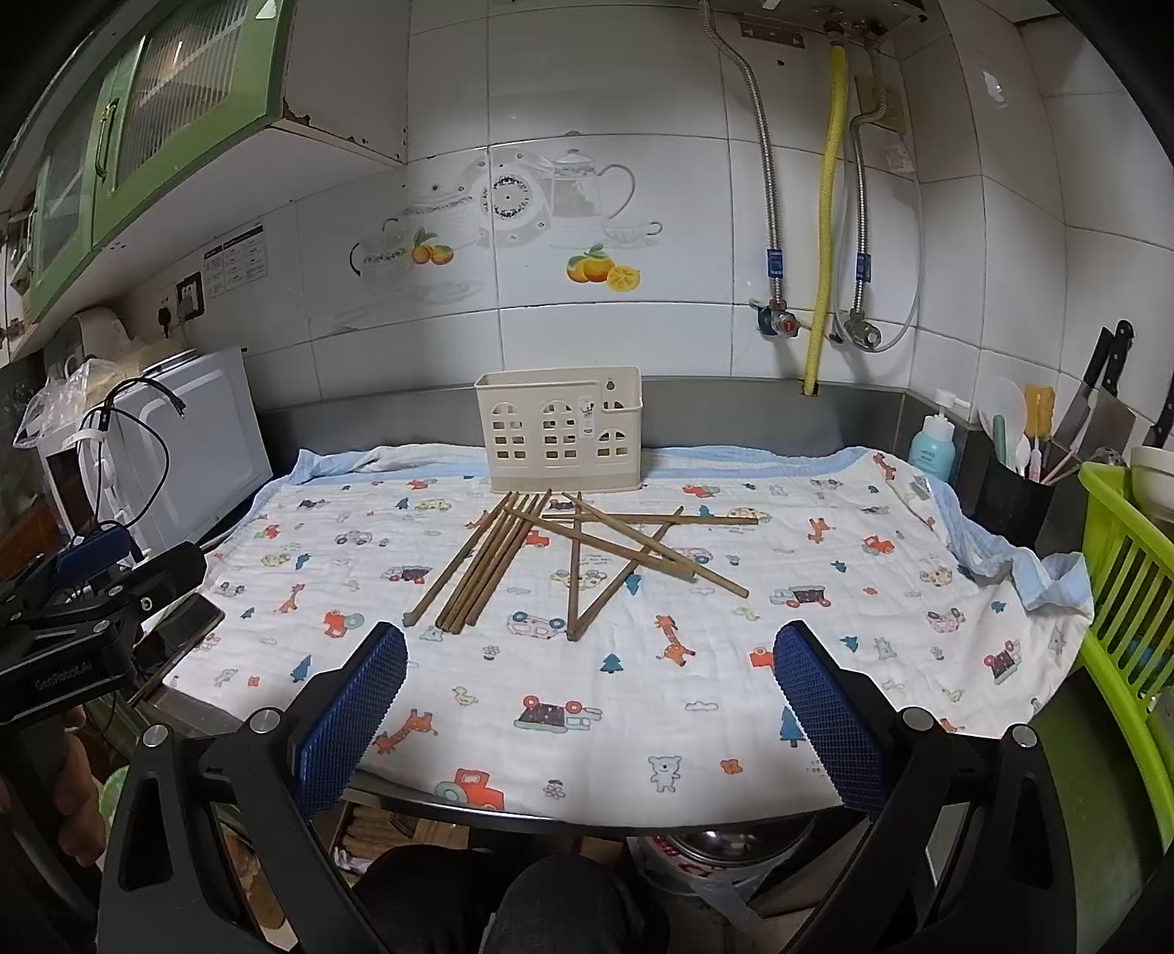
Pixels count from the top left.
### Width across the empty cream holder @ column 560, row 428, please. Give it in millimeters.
191

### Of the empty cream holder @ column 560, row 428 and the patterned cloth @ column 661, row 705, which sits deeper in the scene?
empty cream holder

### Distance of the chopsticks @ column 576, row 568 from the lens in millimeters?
424

